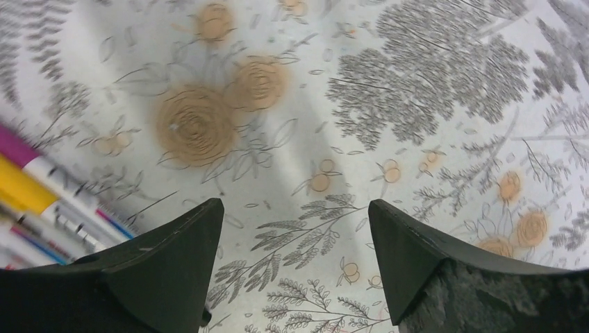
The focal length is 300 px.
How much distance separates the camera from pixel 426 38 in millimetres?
186

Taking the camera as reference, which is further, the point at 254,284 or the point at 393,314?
the point at 254,284

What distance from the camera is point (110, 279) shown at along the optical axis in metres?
0.06

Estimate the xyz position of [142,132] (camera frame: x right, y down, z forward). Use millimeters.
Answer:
(-82, -20, 158)

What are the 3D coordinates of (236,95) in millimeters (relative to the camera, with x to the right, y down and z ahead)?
(-34, -41, 166)

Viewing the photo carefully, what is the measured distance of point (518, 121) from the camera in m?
0.21

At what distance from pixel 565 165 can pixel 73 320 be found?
291 mm

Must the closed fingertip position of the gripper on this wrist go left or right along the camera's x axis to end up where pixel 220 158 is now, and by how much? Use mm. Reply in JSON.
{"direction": "left", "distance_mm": 42}

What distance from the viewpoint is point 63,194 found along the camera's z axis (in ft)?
0.49

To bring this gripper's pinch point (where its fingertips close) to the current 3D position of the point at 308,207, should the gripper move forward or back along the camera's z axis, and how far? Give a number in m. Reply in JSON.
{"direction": "forward", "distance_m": 0.031}

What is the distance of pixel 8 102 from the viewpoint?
0.14 meters

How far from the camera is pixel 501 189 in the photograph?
0.21 metres

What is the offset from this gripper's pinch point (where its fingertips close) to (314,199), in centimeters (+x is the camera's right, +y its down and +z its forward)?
(1.1, 0.0, 3.2)

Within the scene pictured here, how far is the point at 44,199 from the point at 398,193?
0.19m

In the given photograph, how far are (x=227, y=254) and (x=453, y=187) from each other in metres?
0.15

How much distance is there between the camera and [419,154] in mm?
193

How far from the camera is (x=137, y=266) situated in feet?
0.24

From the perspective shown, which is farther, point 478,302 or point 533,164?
point 533,164

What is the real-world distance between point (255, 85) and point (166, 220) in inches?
3.53

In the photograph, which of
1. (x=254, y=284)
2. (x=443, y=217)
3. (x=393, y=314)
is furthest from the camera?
(x=443, y=217)

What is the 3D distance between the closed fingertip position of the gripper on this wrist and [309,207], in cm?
3.3

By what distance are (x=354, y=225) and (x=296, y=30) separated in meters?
0.12

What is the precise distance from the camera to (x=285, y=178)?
17.6 centimetres

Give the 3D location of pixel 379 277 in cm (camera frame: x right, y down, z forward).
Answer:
(5.4, 7.0, 19.5)

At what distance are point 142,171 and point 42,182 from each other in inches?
1.71

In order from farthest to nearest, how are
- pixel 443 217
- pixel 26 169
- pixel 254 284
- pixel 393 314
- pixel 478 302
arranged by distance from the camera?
pixel 443 217 → pixel 254 284 → pixel 26 169 → pixel 393 314 → pixel 478 302
